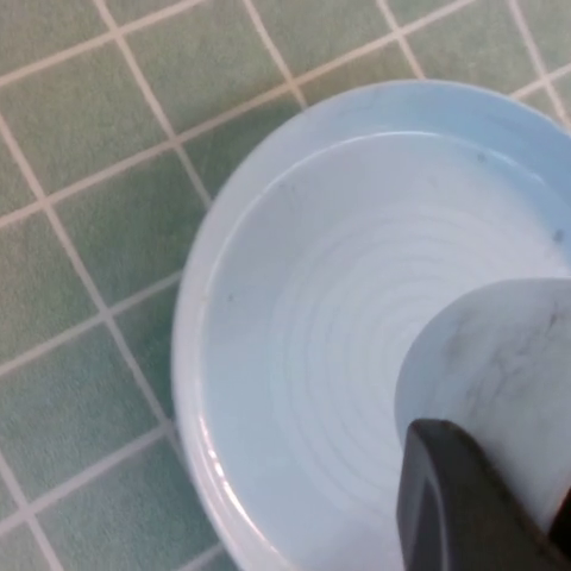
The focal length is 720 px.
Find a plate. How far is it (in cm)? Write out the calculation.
Location: (402, 196)
Opposite edges: (221, 536), (478, 89)
Apparent size = √((478 - 221)² + (536 - 89)²) = 516 px
Real size ≈ 18.0 cm
Distance from the camera = focal length · real size / apparent size = 720 · 18.0 / 516 = 25.1 cm
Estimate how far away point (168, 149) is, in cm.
25.8
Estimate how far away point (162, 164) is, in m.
0.257
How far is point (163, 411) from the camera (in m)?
0.243
